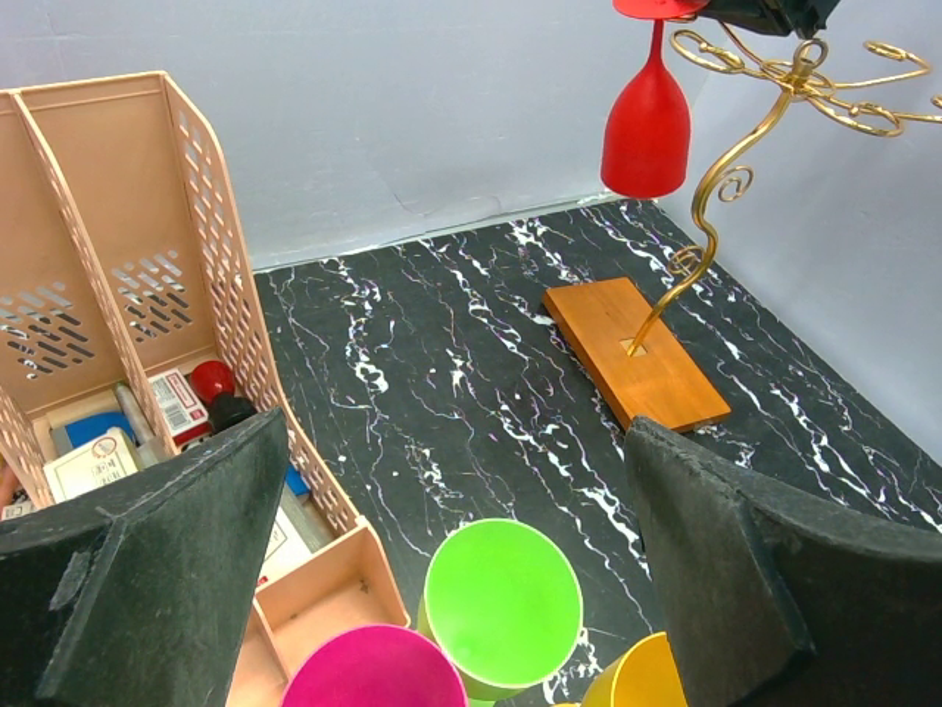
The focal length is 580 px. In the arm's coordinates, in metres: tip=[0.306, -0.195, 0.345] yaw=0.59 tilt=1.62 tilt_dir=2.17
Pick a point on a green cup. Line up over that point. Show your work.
Green cup: pixel (502, 597)
Going straight down, the gripper lands at: (386, 636)
Offset right in the picture ≈ 0.064 m
Offset up in the picture ≈ 0.031 m
Picture right, in the arm's axes = (cos(yaw), sin(yaw)) = (cos(0.59), sin(0.59)) = (0.831, 0.556)
Picture up, in the arm's axes = (-sin(yaw), cos(yaw)) = (-0.556, 0.831)
Move = offset right · picture right + offset up · picture up = 0.064 · (0.831, 0.556) + 0.031 · (-0.556, 0.831) = (0.036, 0.061) m
Goal = tip + move = (0.306, -0.195) + (0.036, 0.061) = (0.342, -0.134) m
Length of the move = √(0.036² + 0.061²) = 0.071 m
Lined up before the move (within 0.02 m)? 0.071 ≥ 0.02, so no
